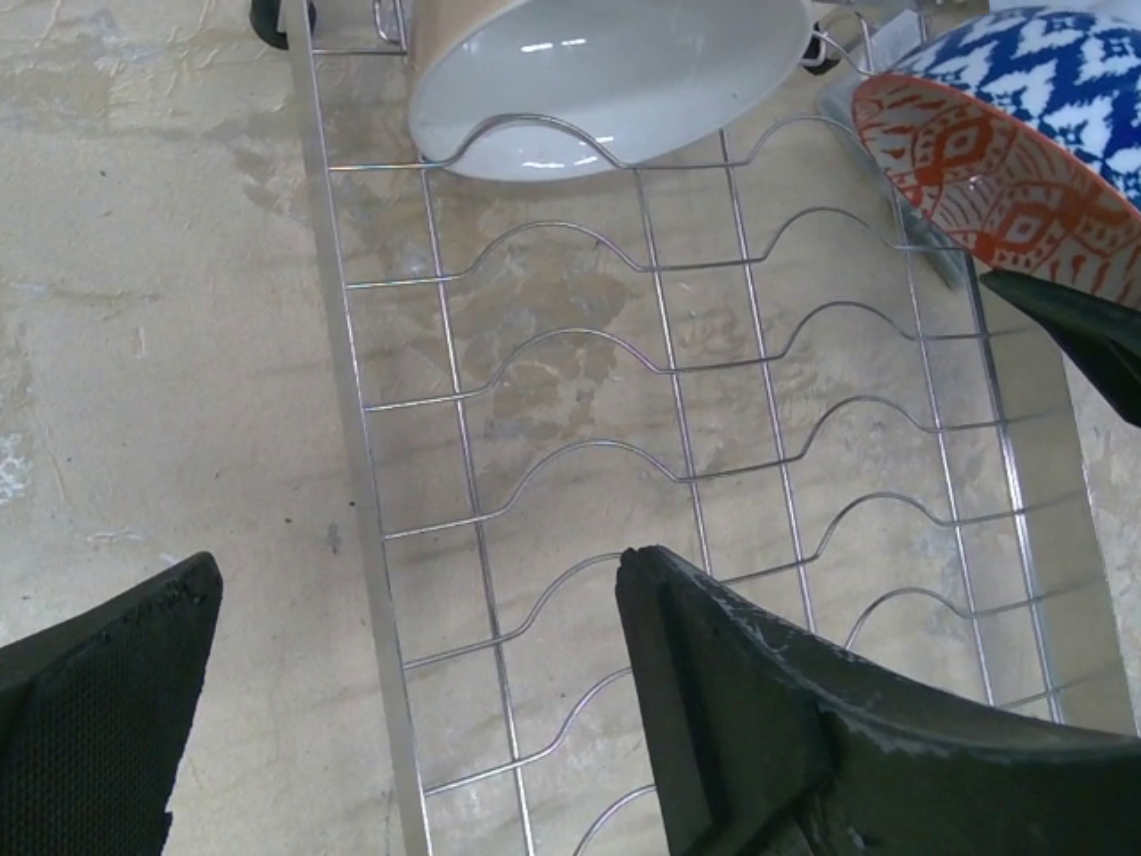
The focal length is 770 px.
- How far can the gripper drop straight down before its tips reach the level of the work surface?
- 12.9 centimeters
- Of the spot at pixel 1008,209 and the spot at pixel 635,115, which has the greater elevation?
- the spot at pixel 1008,209
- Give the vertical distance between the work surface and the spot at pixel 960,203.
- 9.5 centimeters
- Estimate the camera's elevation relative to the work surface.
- 27.2 centimeters
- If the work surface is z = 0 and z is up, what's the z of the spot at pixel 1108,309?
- 13.3 centimeters
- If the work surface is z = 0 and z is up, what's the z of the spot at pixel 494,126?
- 4.3 centimeters
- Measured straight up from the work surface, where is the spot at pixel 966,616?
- 0.0 centimeters
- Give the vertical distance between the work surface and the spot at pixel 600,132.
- 4.5 centimeters
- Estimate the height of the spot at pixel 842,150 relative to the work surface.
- 0.0 centimeters
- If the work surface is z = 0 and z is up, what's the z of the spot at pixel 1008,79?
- 14.4 centimeters
